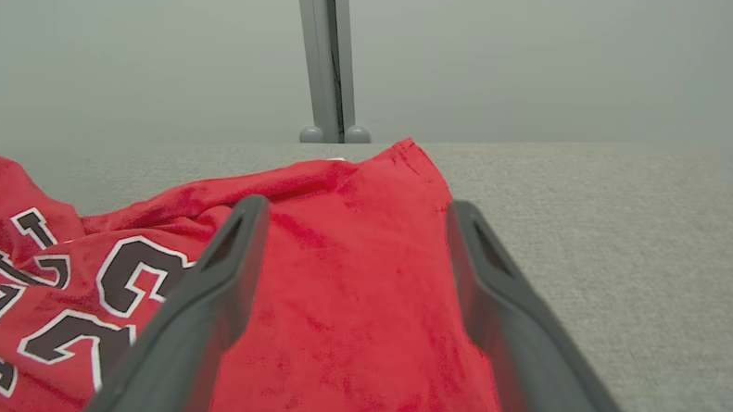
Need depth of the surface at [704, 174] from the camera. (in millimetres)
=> I'd say 322 millimetres.
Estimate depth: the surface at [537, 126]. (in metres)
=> Approximately 0.642 metres.
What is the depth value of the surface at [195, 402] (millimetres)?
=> 69 millimetres.
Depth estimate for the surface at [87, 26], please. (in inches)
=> It's roughly 24.4 inches from the lens.
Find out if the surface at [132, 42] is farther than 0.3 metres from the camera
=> Yep.
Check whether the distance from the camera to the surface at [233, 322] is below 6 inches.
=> Yep.
